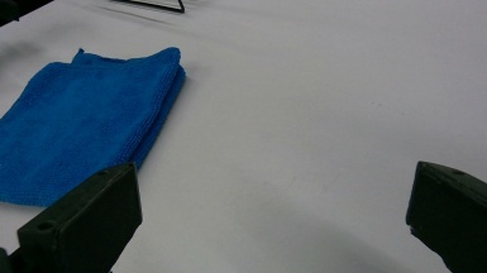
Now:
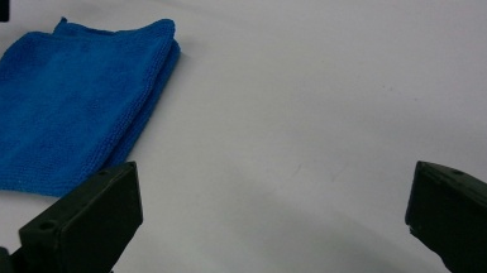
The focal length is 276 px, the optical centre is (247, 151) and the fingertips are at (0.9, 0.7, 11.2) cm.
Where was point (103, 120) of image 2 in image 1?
[114, 140]
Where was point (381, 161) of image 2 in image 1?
[371, 172]
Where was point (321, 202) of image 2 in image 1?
[315, 212]
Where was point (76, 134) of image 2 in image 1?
[91, 153]
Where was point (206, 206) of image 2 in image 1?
[207, 217]
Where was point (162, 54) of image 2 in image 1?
[168, 78]
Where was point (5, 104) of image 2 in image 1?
[28, 127]
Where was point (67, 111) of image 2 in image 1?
[83, 133]
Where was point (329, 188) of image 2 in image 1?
[322, 198]
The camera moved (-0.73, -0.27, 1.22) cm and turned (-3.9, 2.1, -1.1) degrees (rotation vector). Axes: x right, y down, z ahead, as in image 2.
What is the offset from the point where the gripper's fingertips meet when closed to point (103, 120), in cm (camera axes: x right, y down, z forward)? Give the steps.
Match in image 1: (114, 140)
Lens distortion: small
Corrected for the turn = (114, 140) rotated by (3.9, -2.1, 1.1) degrees = (101, 118)
Shift in x = 101 - 103 = -2 px, too small to triangulate
Depth by eye ~ 18.6 cm
Right of the camera = (x - centre x) * depth / focal length = (103 - 247) * 18.6 / 276 = -9.7 cm
Down from the camera = (y - centre y) * depth / focal length = (120 - 151) * 18.6 / 276 = -2.1 cm
From the fingertips = (right, down, depth) - fingertips = (-9.7, -2.1, 18.6) - (0.9, 0.7, 11.2) = (-10.6, -2.8, 7.4) cm
Would the fingertips close on that exact spot? no
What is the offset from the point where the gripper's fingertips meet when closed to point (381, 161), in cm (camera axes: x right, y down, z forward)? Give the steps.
Match in image 1: (371, 172)
Lens distortion: small
Corrected for the turn = (371, 172) rotated by (3.9, -2.1, 1.1) degrees = (358, 155)
Shift in x = 358 - 381 = -23 px
Pixels from centre = 358 - 247 = 111 px
Depth = (focal length * move right - pixels from centre * move ahead) / shift = (276 * (-0.73) - 111 * 1.22) / (-23) = (-201.48 - 135.42) / (-23) = -336.9 / (-23) = 14.6 cm
Right of the camera = (x - centre x) * depth / focal length = (381 - 247) * 14.6 / 276 = 7.1 cm
Down from the camera = (y - centre y) * depth / focal length = (161 - 151) * 14.6 / 276 = 0.5 cm
From the fingertips = (right, down, depth) - fingertips = (7.1, 0.5, 14.6) - (0.9, 0.7, 11.2) = (6.2, -0.2, 3.4) cm
Would the fingertips close on that exact spot? no
